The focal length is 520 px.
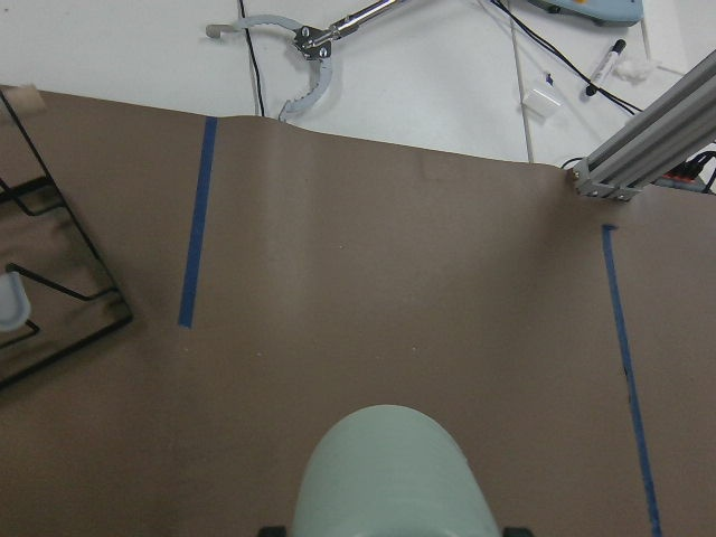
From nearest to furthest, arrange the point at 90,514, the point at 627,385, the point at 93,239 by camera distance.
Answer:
the point at 90,514, the point at 93,239, the point at 627,385

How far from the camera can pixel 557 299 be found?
0.492 meters

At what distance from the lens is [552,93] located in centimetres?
73.4

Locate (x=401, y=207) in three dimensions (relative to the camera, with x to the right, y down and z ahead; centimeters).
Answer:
(3.9, -5.9, 48.2)

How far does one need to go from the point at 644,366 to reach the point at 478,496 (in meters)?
0.421

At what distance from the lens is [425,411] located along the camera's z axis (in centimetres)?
41.9

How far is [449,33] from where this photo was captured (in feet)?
2.392

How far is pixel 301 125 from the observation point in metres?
0.612

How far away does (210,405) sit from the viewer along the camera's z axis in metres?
0.379

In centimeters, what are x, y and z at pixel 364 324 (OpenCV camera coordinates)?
(0.5, 4.4, 43.2)

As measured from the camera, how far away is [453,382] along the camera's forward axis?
43.5 centimetres

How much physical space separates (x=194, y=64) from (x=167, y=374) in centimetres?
39.1

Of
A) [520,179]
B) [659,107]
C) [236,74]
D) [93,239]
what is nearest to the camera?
[93,239]

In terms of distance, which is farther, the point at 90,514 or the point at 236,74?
the point at 236,74

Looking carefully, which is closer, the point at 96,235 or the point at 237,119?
the point at 96,235

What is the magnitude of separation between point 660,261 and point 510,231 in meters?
0.175

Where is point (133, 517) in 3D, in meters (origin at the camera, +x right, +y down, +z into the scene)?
(-0.148, 0.162, 0.341)

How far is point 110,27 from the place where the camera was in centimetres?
59.3

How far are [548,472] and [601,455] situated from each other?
5.6 centimetres

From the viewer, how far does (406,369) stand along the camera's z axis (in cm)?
42.8

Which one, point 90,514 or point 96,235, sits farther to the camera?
point 96,235

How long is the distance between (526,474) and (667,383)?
7.11 inches

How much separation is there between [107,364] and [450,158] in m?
0.356
